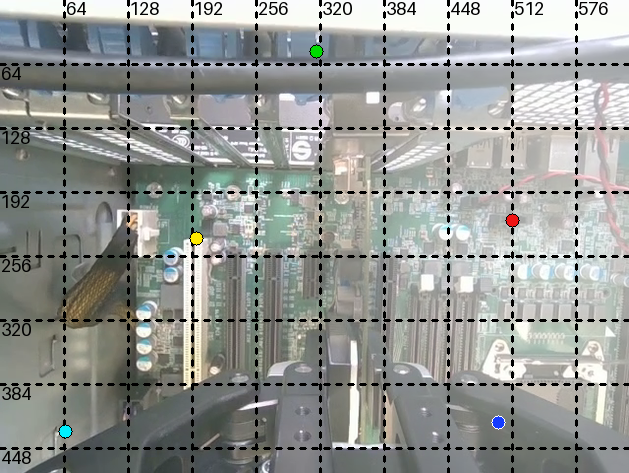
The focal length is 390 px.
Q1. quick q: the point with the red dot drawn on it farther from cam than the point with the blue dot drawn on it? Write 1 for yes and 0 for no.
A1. 1

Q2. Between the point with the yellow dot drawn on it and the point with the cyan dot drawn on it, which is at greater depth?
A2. point with the yellow dot drawn on it

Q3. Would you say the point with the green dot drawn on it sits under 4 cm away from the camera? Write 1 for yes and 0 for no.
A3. 0

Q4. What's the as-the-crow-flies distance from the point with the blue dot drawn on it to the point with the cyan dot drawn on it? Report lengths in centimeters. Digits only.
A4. 17.1

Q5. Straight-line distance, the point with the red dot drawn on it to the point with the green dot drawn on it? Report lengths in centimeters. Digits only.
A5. 17.3

